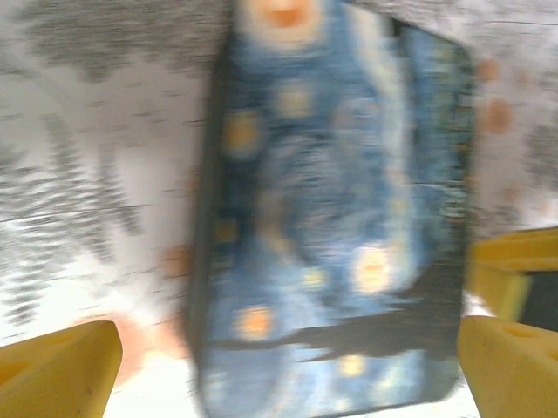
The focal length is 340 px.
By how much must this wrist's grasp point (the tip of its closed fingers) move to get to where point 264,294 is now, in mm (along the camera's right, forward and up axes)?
(-8, 32, 3)

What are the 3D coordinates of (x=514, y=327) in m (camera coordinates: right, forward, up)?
(0.057, 0.082, -0.029)

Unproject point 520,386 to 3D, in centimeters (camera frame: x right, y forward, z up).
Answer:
(5.0, 7.0, -3.7)

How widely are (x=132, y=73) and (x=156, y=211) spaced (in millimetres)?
74

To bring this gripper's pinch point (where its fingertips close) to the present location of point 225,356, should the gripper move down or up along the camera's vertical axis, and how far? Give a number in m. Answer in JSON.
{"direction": "down", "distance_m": 0.018}

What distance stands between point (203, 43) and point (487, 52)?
0.779 feet

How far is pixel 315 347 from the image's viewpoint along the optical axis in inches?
5.23

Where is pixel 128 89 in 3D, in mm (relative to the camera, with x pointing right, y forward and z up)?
(-81, 178, 63)

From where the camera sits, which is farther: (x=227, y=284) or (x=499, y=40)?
(x=499, y=40)

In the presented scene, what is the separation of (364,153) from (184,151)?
0.328 feet

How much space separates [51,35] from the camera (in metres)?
0.17

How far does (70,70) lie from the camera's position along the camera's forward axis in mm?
168

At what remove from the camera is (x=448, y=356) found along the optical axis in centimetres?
15.9

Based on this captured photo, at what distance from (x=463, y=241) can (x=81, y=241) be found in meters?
0.19

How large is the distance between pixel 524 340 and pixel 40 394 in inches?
3.98

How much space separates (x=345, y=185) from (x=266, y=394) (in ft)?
0.28

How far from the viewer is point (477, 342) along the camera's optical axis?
0.09 m

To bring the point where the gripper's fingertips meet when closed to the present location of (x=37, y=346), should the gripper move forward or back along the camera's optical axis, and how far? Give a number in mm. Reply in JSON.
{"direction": "back", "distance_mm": 18}

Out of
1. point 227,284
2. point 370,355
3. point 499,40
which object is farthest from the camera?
point 499,40

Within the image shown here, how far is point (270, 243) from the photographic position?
12.7 cm

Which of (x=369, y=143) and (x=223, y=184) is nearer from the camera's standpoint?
(x=223, y=184)

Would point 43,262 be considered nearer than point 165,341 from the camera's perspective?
Yes

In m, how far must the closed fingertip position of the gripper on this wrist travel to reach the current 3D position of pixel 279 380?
0.04

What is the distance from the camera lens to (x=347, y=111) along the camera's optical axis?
14.0cm

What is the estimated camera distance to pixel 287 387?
0.13 m

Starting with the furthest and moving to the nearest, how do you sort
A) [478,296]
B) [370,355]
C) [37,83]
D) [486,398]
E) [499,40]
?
[499,40] > [478,296] > [37,83] > [370,355] > [486,398]

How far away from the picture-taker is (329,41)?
0.14 m
